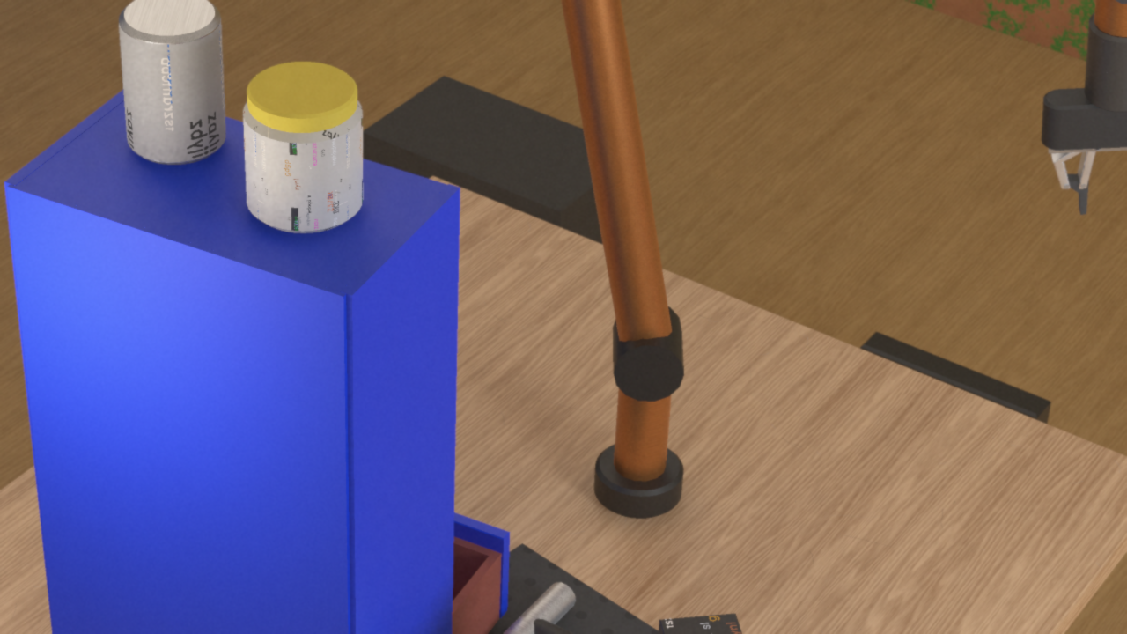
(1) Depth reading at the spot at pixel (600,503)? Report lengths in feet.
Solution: 8.0 feet
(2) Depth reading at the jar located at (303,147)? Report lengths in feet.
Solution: 5.9 feet
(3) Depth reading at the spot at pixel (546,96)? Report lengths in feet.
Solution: 16.1 feet
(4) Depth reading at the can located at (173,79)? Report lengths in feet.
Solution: 6.1 feet
